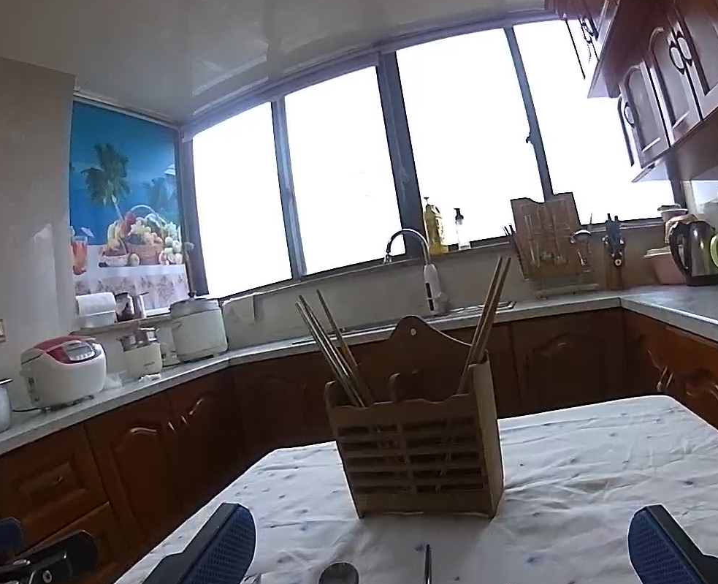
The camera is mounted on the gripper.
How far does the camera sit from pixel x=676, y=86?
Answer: Around 1.00 m
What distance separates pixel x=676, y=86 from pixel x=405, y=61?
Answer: Around 1.50 m
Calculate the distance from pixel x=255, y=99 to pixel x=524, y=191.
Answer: Around 1.61 m
